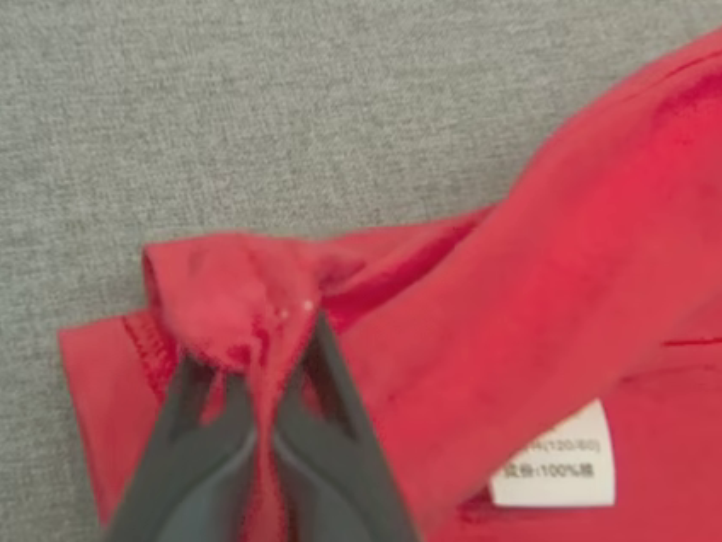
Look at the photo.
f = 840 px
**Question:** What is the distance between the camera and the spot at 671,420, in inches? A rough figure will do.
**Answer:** About 8 in.

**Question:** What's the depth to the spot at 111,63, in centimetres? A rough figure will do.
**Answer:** About 19 cm.

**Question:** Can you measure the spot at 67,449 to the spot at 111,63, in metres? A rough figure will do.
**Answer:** About 0.09 m.

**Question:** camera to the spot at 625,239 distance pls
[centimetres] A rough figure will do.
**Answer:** About 17 cm.

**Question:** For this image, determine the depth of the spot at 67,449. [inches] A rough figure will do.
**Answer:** About 6 in.

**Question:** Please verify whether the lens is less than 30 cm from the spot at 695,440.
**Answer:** Yes.

